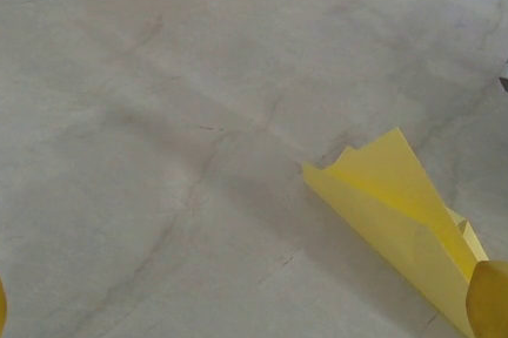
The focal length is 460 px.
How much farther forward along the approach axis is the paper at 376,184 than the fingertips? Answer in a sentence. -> Along the gripper's pointing direction, the paper at 376,184 lies ahead of the fingertips by 17.0 cm.
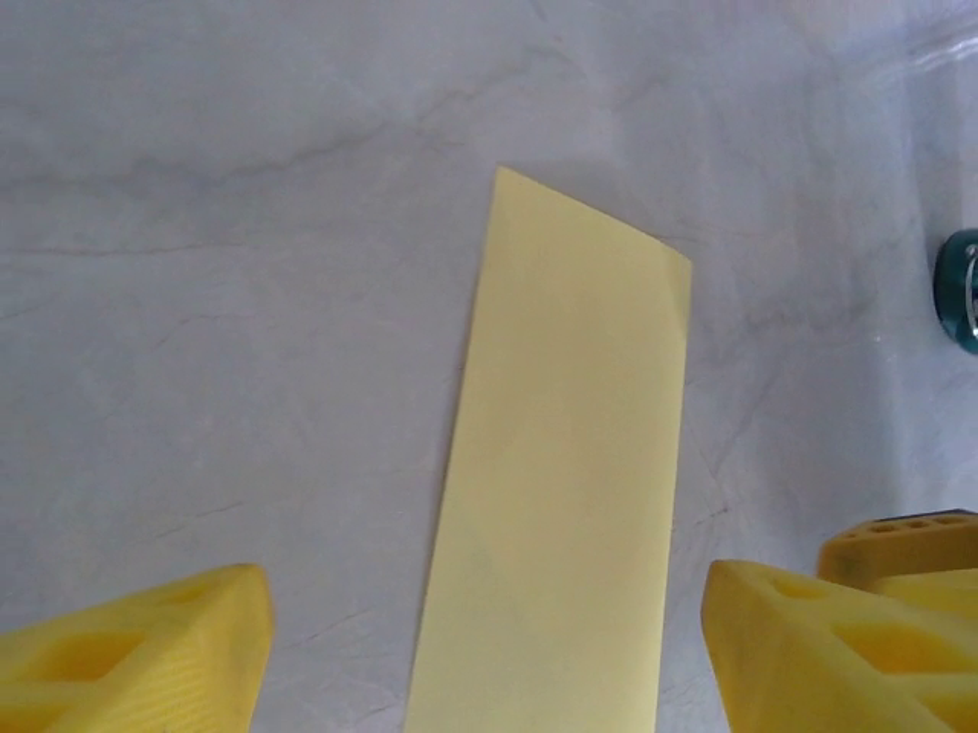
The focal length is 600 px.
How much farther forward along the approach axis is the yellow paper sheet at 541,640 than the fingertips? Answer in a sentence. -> Along the gripper's pointing direction, the yellow paper sheet lies ahead of the fingertips by 6.0 cm.
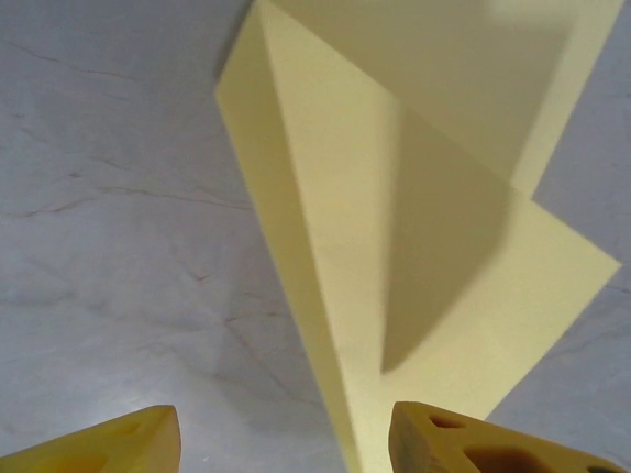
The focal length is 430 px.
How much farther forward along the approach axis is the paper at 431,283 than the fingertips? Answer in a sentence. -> Along the gripper's pointing direction, the paper at 431,283 lies ahead of the fingertips by 4.0 cm.
